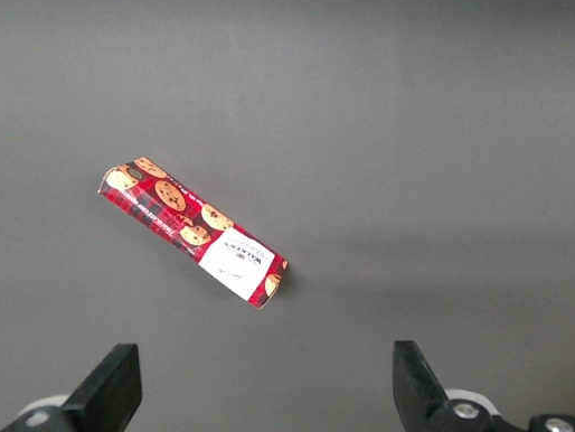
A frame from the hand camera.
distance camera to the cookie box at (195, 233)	50.1 centimetres
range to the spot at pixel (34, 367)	60.7 centimetres
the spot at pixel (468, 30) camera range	50.2 centimetres
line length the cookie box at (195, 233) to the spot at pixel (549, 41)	47.7 centimetres
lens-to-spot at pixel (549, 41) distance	50.4 centimetres
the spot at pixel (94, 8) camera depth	50.9 centimetres
